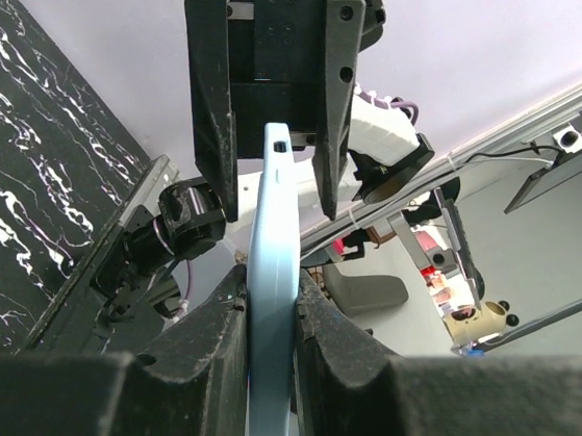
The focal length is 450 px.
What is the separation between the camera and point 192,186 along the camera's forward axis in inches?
21.44

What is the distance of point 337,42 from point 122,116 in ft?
2.100

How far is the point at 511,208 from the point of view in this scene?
87.4 cm

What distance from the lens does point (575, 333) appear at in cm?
277.8

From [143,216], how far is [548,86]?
2.350ft

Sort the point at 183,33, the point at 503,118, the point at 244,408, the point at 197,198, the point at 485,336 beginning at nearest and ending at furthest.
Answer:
the point at 244,408 → the point at 197,198 → the point at 183,33 → the point at 503,118 → the point at 485,336

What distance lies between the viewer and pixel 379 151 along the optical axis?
0.549 m

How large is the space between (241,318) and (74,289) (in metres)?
0.449

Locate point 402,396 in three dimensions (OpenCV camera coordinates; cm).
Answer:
(0.8, 1.3, 3.2)

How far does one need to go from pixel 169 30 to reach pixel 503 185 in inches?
142.71

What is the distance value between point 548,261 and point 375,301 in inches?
48.54

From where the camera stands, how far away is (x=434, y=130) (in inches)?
32.51

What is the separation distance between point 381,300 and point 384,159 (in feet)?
8.881

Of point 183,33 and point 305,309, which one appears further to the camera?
point 183,33

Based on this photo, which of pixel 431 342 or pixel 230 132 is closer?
pixel 230 132

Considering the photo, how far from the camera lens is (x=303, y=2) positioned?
25.0 cm

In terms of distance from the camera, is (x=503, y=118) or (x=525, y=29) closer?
(x=525, y=29)

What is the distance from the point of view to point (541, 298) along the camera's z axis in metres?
3.014

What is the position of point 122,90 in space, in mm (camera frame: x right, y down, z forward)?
(-293, -222, 770)

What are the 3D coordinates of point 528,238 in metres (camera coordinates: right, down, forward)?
(1.743, 0.153, 3.344)

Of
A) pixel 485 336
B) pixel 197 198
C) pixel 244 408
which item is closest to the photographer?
pixel 244 408

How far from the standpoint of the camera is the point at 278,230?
117 mm

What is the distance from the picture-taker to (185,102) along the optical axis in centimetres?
78.6
